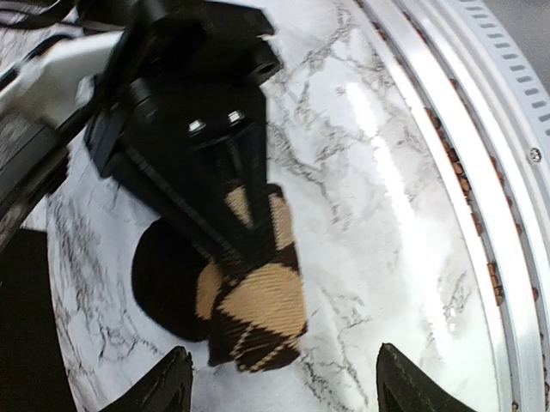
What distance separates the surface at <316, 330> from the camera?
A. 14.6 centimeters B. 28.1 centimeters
A.
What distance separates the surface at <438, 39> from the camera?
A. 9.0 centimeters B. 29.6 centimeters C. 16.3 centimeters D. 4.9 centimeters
C.
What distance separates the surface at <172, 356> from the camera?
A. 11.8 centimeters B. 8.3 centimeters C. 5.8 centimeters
B.
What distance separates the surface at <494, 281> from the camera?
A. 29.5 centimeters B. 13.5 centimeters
B.
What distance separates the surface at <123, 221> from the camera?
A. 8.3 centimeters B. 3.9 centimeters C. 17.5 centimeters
C.
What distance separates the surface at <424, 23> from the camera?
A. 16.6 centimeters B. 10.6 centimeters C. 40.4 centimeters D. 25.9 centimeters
A.
